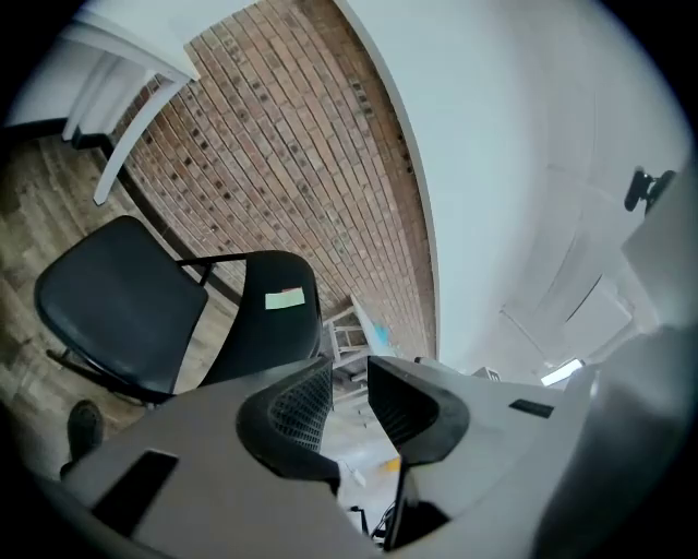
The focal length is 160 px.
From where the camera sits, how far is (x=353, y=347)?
101.7 cm

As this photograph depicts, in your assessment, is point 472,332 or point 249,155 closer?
point 249,155

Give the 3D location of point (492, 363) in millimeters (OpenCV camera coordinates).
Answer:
(3114, 1861, 2630)

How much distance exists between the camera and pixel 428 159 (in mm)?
666

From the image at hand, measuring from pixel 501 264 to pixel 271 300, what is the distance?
2.085 m

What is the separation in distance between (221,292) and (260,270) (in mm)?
829

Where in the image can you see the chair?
(120, 306)

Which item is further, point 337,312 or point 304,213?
point 337,312

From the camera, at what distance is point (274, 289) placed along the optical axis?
0.330m

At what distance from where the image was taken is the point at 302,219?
84.2cm

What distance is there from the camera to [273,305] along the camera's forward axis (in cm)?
30.0

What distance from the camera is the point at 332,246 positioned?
97.9 cm

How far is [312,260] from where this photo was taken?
39.37 inches

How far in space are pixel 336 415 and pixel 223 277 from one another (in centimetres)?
160.7

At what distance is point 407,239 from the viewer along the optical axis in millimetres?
1088

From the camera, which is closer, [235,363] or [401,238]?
[235,363]

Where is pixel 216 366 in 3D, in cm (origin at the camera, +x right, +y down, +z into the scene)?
(-21.5, 14.7, 20.8)

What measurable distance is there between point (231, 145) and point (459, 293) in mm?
1986
